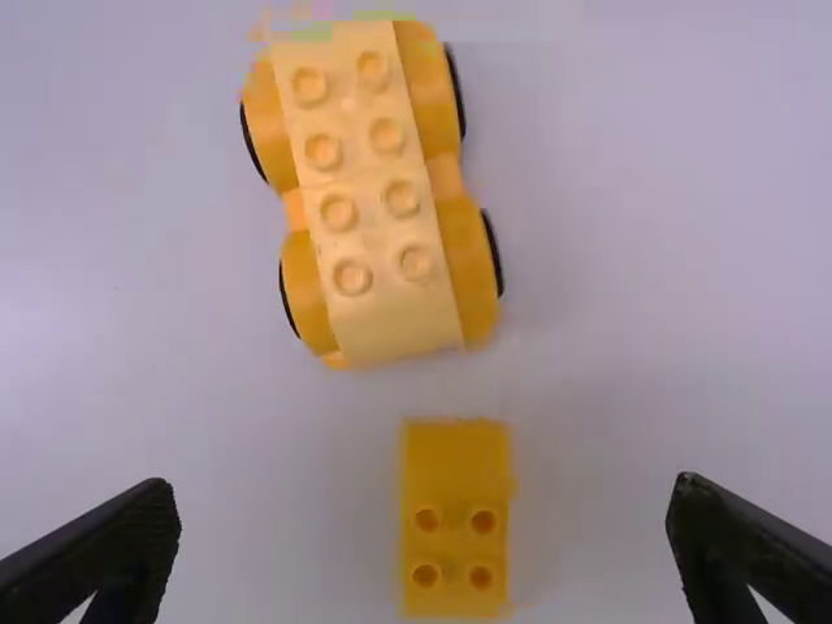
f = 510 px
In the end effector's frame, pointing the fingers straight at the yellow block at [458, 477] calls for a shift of 0.4 in right and 1.2 in down.
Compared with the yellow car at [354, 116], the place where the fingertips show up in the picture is lower.
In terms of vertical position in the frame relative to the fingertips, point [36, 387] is further up.
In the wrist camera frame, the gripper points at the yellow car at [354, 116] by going up.
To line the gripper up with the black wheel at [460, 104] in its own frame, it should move 0.4 in right and 2.5 in up.
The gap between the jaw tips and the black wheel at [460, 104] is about 4.3 in.
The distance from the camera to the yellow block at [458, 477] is 5.7 in.
